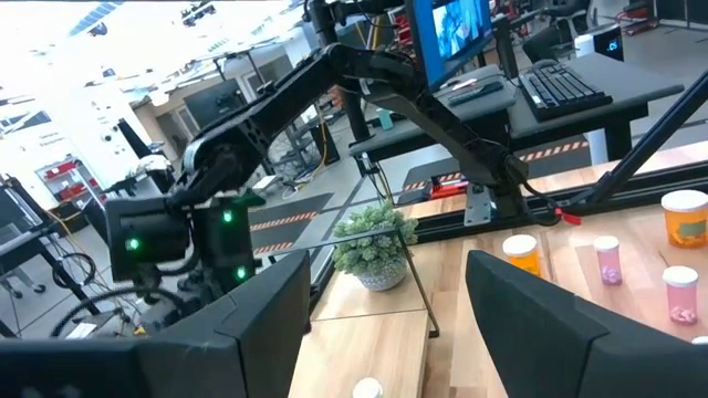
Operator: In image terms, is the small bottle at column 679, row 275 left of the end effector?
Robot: Nope
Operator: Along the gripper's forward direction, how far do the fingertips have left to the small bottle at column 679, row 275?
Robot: 8.8 in
